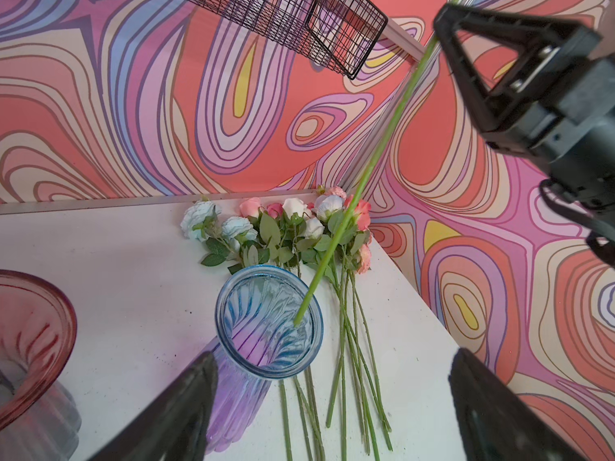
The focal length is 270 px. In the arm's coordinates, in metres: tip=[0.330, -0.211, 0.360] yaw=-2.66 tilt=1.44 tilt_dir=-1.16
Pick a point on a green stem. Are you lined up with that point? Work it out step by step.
Green stem: at (284, 411)
Where the gripper would land, going straight down: below the image
Error right in the image ≈ 0.115 m
Error up in the image ≈ 0.123 m
Image right, in the arm's axes = (cos(yaw), sin(yaw)) = (cos(-2.66), sin(-2.66)) = (-0.886, -0.463)
Image up, in the arm's axes = (-sin(yaw), cos(yaw)) = (0.463, -0.886)
Move = error right · image right + error up · image up = 0.115 · (-0.886, -0.463) + 0.123 · (0.463, -0.886) = (-0.045, -0.162) m
New position = tip + move = (0.330, -0.211) + (-0.045, -0.162) = (0.285, -0.373) m
Distance to move = √((-0.045)² + (-0.162)²) = 0.168 m
Lined up (within 0.02 m)? 0.168 ≥ 0.02, so no
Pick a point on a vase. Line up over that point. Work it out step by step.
Vase: at (7, 321)
Where the gripper would land, going straight down: below the image
Error right in the image ≈ -0.153 m
Error up in the image ≈ 0.061 m
Image right, in the arm's axes = (cos(yaw), sin(yaw)) = (cos(-2.66), sin(-2.66)) = (-0.886, -0.463)
Image up, in the arm's axes = (-sin(yaw), cos(yaw)) = (0.463, -0.886)
Move = error right · image right + error up · image up = -0.153 · (-0.886, -0.463) + 0.061 · (0.463, -0.886) = (0.164, 0.017) m
New position = tip + move = (0.330, -0.211) + (0.164, 0.017) = (0.494, -0.194) m
Distance to move = √(0.164² + 0.017²) = 0.165 m
Lined up before moving (within 0.02 m)? 0.165 ≥ 0.02, so no
